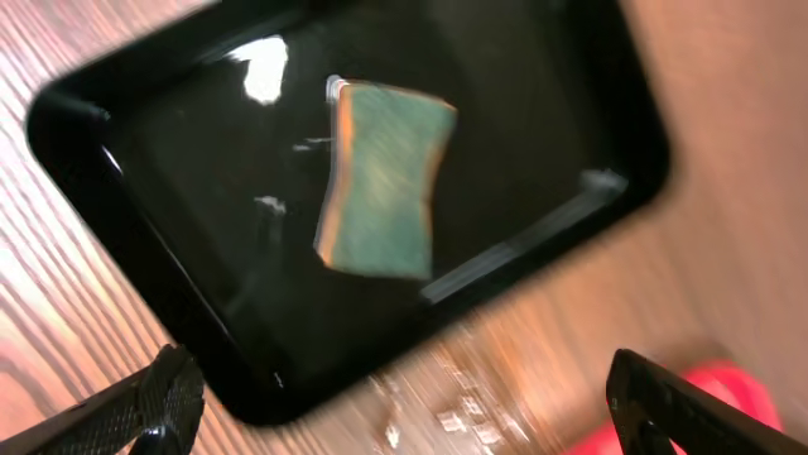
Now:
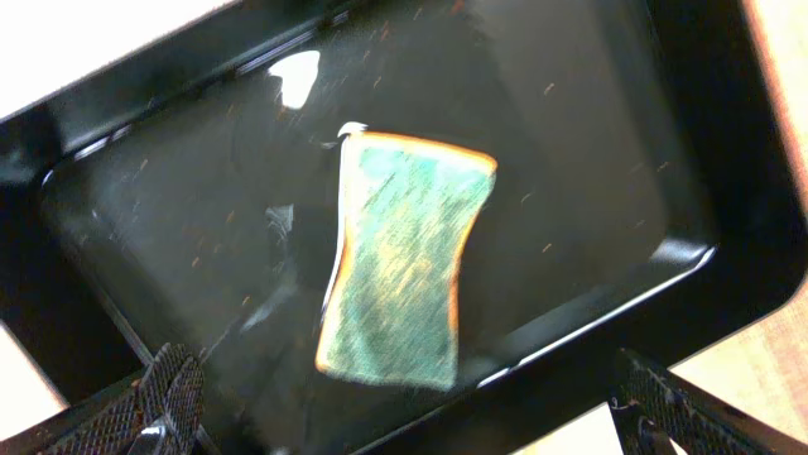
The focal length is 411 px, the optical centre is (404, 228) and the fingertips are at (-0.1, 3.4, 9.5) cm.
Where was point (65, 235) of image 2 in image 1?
[118, 170]
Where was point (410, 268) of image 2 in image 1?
[394, 185]
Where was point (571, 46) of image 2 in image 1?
[504, 19]
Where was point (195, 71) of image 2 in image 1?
[220, 37]
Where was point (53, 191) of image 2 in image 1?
[109, 134]
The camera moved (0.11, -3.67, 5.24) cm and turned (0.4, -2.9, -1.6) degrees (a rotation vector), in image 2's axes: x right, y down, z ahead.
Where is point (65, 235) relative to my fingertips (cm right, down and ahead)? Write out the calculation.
Match in image 1: (118, 170)
Lens distortion: small
Corrected for the turn = (118, 170) rotated by (-0.4, 2.9, 1.6) degrees = (150, 167)
Parallax in x = 150 - 65 = 85 px
Pixels from centre = 150 - 404 = -254 px
Depth = (focal length * move right - pixels from centre * move ahead) / parallax = (411 * 0.11 - (-254) * 5.24) / 85 = (45.21 - (-1330.96)) / 85 = 1376.17 / 85 = 16.2 cm
Right of the camera ~ -13.6 cm
Down from the camera ~ 0.3 cm
From the fingertips = (right, down, depth) - fingertips = (-13.6, 0.3, 16.2) - (-0.1, 3.4, 9.5) = (-13.5, -3.1, 6.7) cm
If I closed now, would that point be between the fingertips? no
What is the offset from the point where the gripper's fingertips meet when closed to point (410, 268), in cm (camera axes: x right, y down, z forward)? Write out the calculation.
Match in image 1: (394, 185)
Lens distortion: small
Corrected for the turn = (394, 185) rotated by (-0.4, 2.9, 1.6) degrees = (416, 188)
Parallax in y = 188 - 268 = -80 px
Pixels from centre = 188 - 228 = -40 px
Depth = (focal length * move down - pixels from centre * move ahead) / parallax = (411 * (-3.67) - (-40) * 5.24) / (-80) = (-1508.37 - (-209.6)) / (-80) = -1298.77 / (-80) = 16.2 cm
Right of the camera = (x - centre x) * depth / focal length = (410 - 404) * 16.2 / 411 = 0.2 cm
Down from the camera = (y - centre y) * depth / focal length = (268 - 228) * 16.2 / 411 = 1.6 cm
From the fingertips = (right, down, depth) - fingertips = (0.2, 1.6, 16.2) - (-0.1, 3.4, 9.5) = (0.3, -1.8, 6.7) cm
If I closed now, would that point be between the fingertips? no
